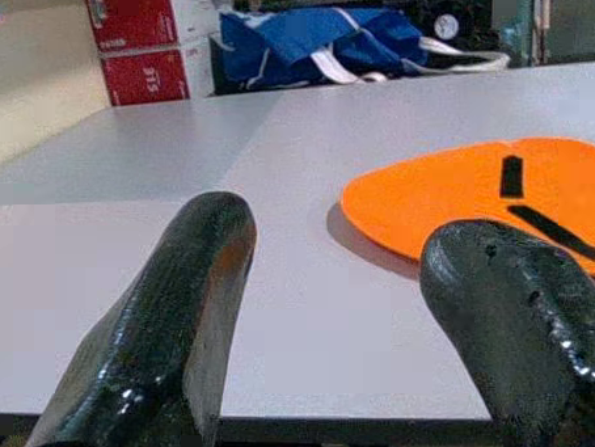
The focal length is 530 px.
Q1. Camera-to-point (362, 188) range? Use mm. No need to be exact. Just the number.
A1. 455

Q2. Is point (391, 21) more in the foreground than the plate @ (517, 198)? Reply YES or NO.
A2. NO

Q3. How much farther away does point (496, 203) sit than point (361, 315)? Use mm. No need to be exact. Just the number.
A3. 104

